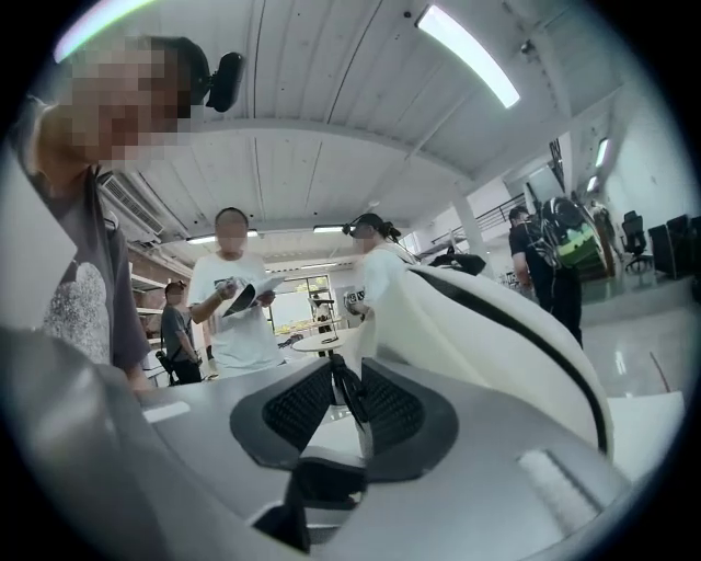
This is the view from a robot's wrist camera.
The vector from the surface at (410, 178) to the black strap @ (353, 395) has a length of 2.88 metres.
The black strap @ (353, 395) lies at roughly 0.09 metres from the camera.
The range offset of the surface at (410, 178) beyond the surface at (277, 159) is 0.68 metres.
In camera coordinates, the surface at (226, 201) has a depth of 1.94 metres.
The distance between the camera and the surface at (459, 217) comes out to 2.63 metres.
